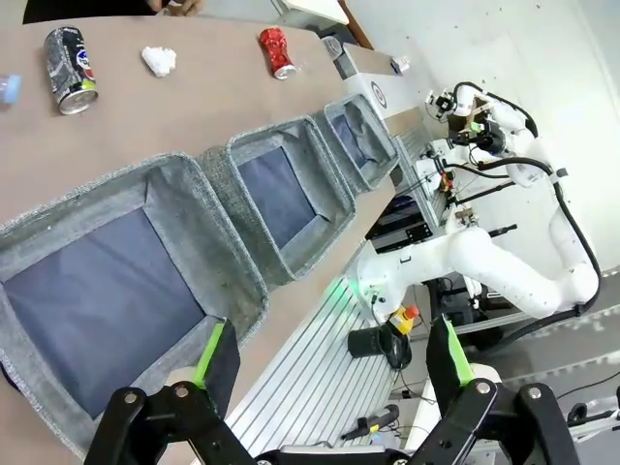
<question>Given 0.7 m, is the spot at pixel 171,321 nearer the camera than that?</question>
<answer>yep</answer>
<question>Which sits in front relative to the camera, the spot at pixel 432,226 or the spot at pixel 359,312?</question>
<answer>the spot at pixel 359,312</answer>
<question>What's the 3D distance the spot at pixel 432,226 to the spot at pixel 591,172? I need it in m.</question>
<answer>2.20 m</answer>
